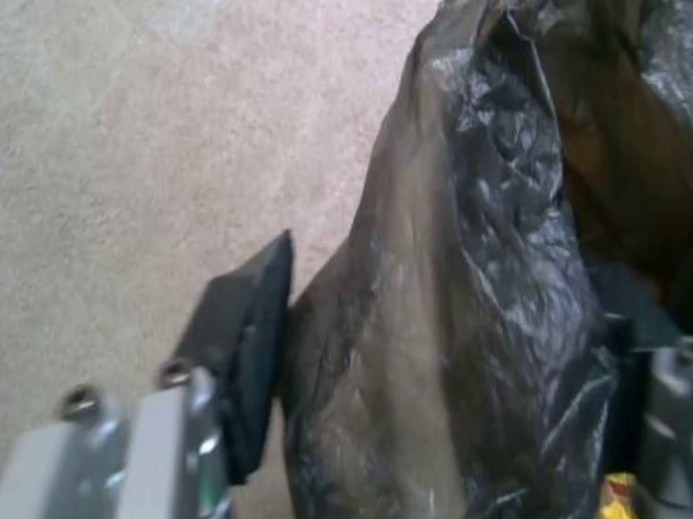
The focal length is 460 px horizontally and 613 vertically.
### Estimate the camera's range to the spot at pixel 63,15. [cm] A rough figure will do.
I'd estimate 40 cm.

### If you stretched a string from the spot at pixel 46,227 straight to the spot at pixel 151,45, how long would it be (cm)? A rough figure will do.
Somewhere around 15 cm.

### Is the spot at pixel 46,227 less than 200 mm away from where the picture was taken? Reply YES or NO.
NO.

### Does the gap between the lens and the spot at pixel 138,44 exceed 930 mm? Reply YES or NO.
NO.

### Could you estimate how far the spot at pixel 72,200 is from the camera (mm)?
Roughly 370 mm.

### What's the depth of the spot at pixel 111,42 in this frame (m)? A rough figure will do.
About 0.40 m from the camera.

